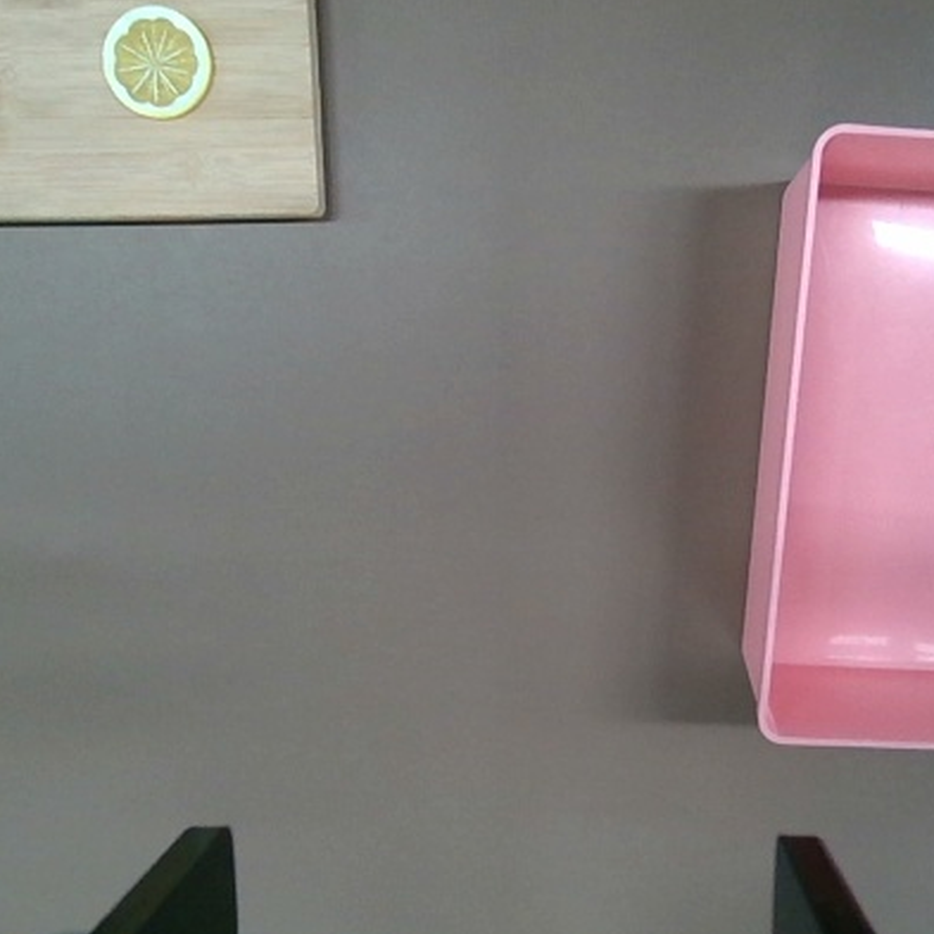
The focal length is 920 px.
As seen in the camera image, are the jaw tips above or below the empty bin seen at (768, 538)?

The jaw tips appear below the empty bin seen at (768, 538) in the camera image.

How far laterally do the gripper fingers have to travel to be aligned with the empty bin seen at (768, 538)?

It's 4.9 inches to the right.

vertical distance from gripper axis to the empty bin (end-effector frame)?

0.2 inches up in the wrist view.

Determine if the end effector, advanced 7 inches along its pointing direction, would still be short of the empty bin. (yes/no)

Yes.

